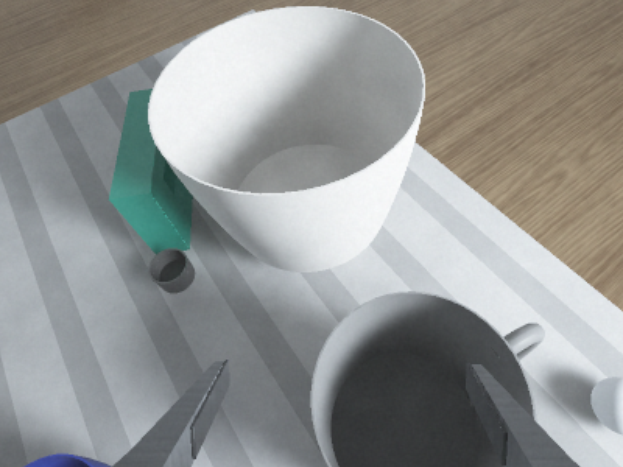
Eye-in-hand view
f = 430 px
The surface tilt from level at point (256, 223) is 84 deg.
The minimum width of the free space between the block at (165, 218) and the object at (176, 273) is 0.8 cm.
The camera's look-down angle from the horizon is 59 deg.
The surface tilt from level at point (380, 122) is 80 deg.
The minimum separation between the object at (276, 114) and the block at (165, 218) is 2.2 cm.
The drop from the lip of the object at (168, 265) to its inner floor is 1.6 cm.
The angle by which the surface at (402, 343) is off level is 89 deg.
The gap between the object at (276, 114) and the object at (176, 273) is 3.8 cm.
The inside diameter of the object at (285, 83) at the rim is 17.5 cm.
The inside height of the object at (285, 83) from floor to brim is 13.4 cm.
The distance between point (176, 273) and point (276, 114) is 16.4 cm.
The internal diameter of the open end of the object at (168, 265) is 2.8 cm.
